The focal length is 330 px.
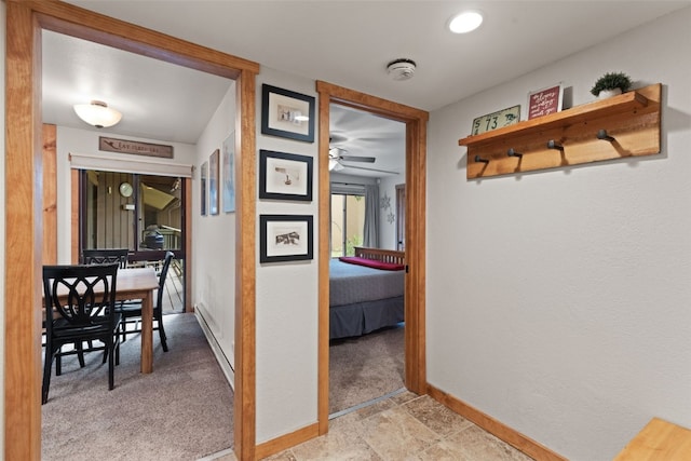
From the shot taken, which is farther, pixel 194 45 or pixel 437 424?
pixel 437 424

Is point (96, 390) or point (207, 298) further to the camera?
point (207, 298)

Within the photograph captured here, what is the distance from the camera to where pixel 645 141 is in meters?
1.44

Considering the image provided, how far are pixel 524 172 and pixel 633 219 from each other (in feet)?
1.90

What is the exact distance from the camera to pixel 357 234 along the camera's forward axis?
7844 mm

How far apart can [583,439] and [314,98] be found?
93.3 inches

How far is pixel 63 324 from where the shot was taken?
8.36 ft

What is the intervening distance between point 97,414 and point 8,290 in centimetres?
141

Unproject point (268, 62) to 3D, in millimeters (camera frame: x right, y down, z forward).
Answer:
(-429, -935, 1807)

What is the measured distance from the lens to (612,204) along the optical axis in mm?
1554

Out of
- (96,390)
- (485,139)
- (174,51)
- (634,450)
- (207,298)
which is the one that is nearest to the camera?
(634,450)

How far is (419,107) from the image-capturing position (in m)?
2.46

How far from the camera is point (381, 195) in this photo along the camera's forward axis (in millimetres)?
7602

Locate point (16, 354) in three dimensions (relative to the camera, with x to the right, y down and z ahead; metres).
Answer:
(-1.31, 0.49, 1.29)

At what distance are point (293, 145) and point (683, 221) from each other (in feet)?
6.17

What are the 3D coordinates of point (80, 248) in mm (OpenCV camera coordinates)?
(-3265, 226, 4008)

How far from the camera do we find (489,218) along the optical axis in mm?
2109

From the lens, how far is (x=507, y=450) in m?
1.90

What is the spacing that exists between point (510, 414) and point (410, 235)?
1324 millimetres

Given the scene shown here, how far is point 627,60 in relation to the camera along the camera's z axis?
150cm

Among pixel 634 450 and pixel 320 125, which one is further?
pixel 320 125

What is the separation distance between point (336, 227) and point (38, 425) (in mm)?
6486

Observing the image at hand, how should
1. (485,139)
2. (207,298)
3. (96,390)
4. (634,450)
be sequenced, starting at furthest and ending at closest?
(207,298)
(96,390)
(485,139)
(634,450)
